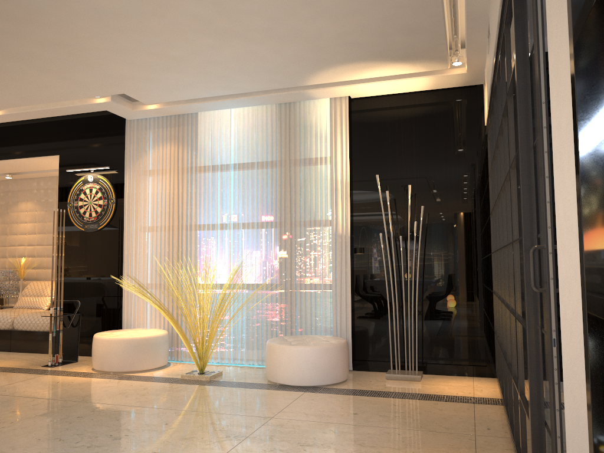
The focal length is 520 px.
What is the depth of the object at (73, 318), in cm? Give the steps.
Opposite edges: (68, 299), (69, 327)
Physical size ≈ 29.5 cm
Size in pixels = √((69 − 68)² + (327 − 299)²) = 28 px
Distance from the camera = focal length × physical size ÷ size in pixels = 520 × 29.5 ÷ 28 = 547.9 cm
